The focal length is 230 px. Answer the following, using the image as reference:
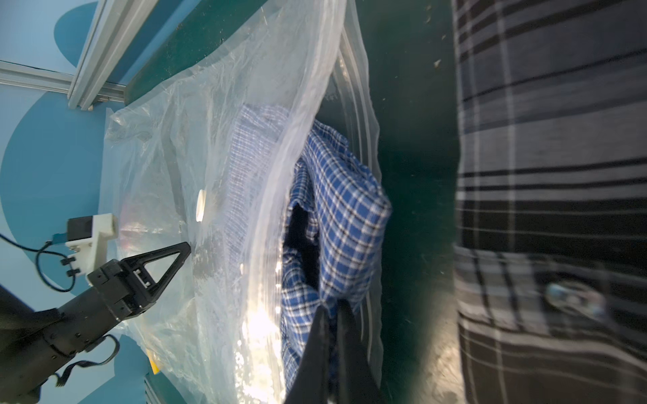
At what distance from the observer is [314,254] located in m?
0.128

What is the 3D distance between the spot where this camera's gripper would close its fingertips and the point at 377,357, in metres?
0.099

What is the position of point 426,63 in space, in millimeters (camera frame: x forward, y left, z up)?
(134, -63, 74)

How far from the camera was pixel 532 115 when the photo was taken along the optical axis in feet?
0.263

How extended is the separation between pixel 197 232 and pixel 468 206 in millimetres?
323

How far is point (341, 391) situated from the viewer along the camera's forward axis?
0.196 ft

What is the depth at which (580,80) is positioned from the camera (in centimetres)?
7.2

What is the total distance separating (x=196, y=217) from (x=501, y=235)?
337 mm

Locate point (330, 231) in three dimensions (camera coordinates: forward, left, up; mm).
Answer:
(100, -4, -14)

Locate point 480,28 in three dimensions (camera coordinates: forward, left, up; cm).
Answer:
(9.1, -6.4, 6.4)

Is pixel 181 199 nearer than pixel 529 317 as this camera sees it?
No

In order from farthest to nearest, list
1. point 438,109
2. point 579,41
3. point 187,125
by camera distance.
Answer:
point 187,125 → point 438,109 → point 579,41

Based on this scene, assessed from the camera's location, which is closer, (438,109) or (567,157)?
(567,157)

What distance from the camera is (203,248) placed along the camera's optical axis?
0.991 ft

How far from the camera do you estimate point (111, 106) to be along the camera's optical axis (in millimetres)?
568

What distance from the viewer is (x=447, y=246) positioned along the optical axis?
0.445 ft

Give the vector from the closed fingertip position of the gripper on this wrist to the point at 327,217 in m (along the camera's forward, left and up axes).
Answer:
(0.008, 0.002, 0.042)

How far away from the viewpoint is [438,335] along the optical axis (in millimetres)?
142

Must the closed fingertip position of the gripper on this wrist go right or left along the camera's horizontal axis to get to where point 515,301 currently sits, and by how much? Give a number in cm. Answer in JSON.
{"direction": "right", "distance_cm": 6.7}

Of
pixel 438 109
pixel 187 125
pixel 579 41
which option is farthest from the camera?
pixel 187 125

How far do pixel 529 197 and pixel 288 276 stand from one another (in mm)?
108

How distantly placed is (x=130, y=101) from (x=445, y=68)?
2.130ft

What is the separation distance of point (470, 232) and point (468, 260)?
11 millimetres

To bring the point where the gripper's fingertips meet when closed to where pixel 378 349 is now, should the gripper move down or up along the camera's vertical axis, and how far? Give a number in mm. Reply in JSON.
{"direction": "down", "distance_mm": 53}

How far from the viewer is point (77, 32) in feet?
1.268

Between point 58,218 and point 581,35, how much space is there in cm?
82.0

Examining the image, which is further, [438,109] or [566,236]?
[438,109]
